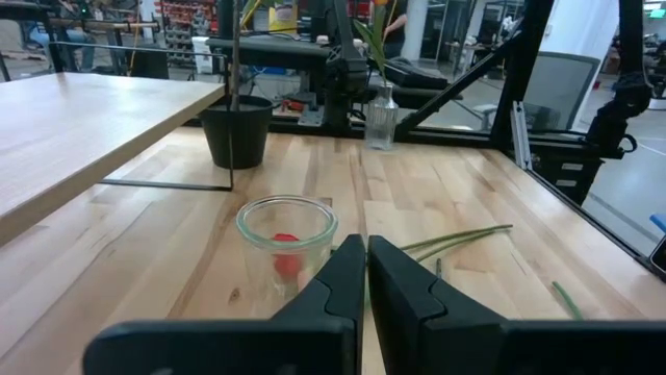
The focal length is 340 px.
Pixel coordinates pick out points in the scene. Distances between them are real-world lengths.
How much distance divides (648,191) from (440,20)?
2.08 m

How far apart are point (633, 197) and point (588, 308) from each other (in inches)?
101.87

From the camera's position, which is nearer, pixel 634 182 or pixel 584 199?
pixel 584 199

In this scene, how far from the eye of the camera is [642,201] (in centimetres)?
215.8

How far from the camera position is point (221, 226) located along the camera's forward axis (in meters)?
0.39

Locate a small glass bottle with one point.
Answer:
(382, 104)

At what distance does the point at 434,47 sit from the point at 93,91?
10.838ft

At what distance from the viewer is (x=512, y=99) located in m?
0.71

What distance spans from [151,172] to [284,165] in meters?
0.20

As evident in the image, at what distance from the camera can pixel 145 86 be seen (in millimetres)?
360

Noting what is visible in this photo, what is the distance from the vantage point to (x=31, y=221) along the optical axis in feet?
0.49

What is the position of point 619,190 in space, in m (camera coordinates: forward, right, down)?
(2.321, 1.977, -0.003)

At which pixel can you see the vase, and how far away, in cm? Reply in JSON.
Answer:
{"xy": [286, 231], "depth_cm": 17.0}

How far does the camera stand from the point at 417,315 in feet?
0.20

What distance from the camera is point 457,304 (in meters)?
0.06

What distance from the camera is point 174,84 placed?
0.38m

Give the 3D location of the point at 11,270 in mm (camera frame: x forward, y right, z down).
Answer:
(303, -294, 72)

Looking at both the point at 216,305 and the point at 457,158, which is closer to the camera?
the point at 216,305
